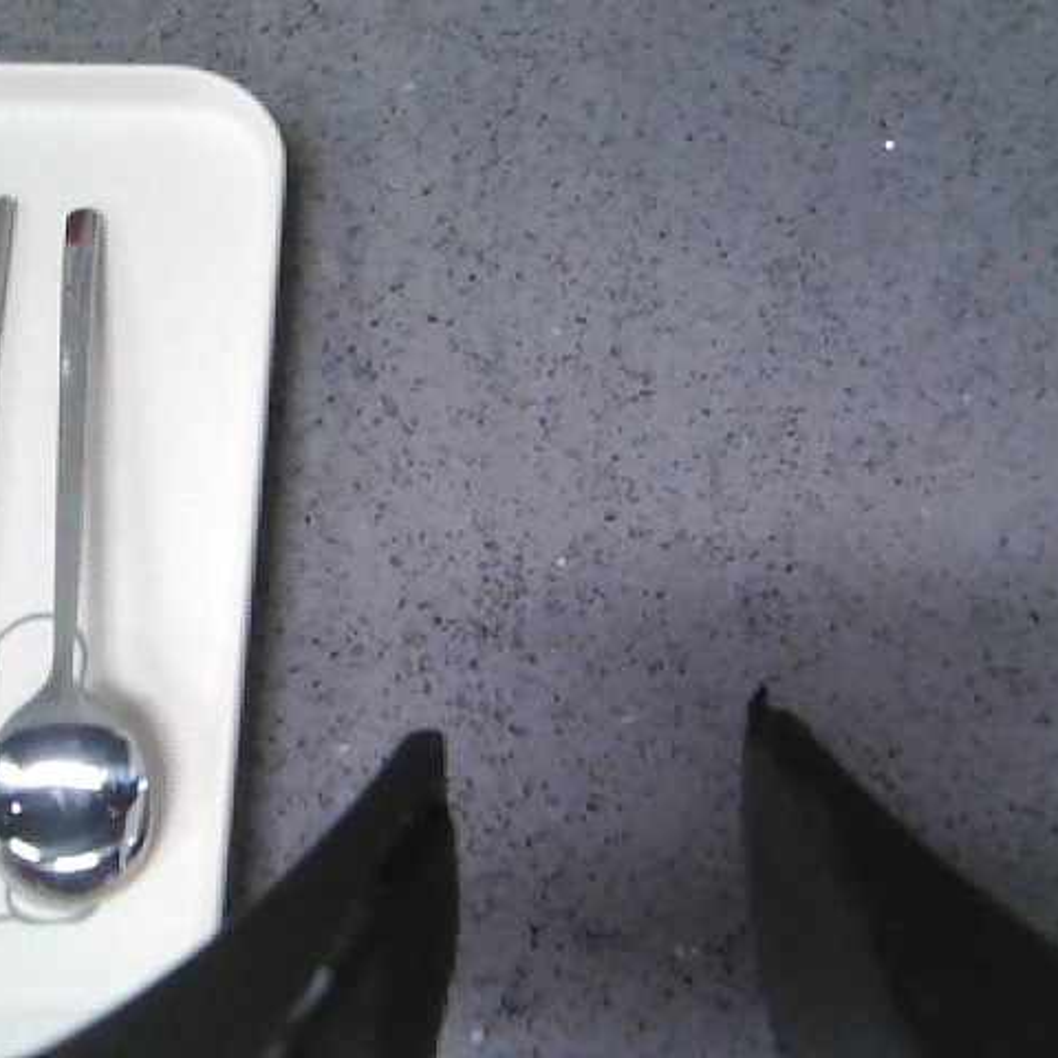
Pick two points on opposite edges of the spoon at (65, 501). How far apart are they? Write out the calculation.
Physical span ≈ 17.3 cm
Edge pixels: (65, 239), (65, 904)
Span in pixels = 904 − 239 = 665 px
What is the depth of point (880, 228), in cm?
31.8
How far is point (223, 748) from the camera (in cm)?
24.4
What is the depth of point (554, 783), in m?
0.257
